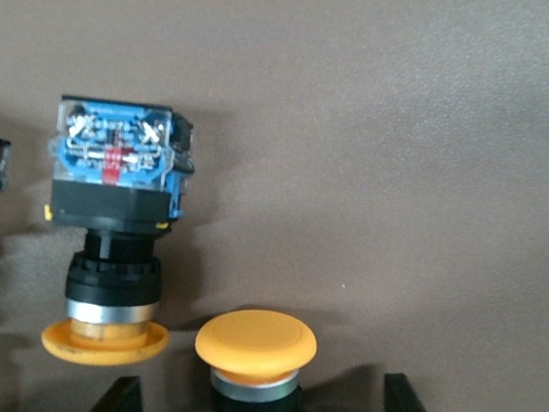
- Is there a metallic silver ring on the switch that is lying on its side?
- Yes, just behind its cap.
- So is the yellow button at column 254, row 373 further from the camera than 4 inches, would you say? Return a boolean.
- True
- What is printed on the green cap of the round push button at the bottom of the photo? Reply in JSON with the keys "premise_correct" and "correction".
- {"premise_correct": false, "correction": "The cap is yellow-orange, not green, and it looks plain with no visible print."}
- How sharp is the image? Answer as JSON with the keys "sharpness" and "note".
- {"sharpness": "somewhat soft", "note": "The picture is slightly blurry and grainy, but the main objects are still recognisable."}
